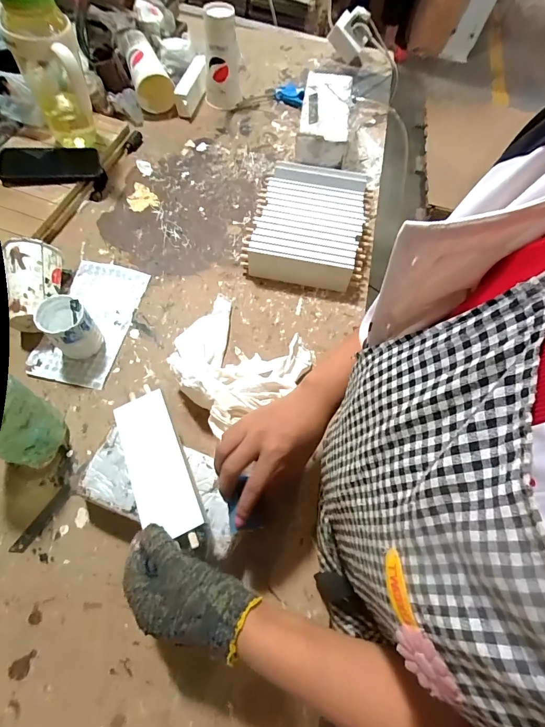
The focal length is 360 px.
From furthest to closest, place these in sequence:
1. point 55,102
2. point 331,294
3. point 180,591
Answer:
point 55,102 → point 331,294 → point 180,591

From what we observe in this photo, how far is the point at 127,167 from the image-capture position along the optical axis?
31.61 inches

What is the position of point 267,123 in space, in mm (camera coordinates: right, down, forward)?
(-12, -593, 899)

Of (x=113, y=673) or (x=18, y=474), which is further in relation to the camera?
(x=18, y=474)

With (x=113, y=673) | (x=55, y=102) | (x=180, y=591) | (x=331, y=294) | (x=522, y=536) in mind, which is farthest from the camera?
(x=55, y=102)

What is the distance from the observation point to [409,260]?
0.778 feet

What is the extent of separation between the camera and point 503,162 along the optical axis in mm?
230

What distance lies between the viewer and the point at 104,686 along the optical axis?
1.321 feet

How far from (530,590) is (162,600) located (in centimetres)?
29.9

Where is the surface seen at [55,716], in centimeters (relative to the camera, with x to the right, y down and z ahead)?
(-23.3, 37.8, 39.0)

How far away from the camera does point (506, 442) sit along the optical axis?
0.579ft

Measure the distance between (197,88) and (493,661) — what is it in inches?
46.21

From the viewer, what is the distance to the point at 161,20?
100.7 cm

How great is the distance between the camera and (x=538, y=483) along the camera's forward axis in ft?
0.54

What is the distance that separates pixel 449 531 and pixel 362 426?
0.11 metres

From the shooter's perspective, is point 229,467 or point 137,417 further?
point 137,417

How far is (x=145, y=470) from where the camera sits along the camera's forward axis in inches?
17.22

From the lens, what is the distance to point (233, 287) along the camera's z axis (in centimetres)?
65.5

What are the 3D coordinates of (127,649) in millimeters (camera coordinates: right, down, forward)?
(-167, 329, 417)

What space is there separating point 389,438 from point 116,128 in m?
0.92

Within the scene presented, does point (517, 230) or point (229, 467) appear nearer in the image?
point (517, 230)

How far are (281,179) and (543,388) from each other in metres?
0.66

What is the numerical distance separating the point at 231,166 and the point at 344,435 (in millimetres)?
710
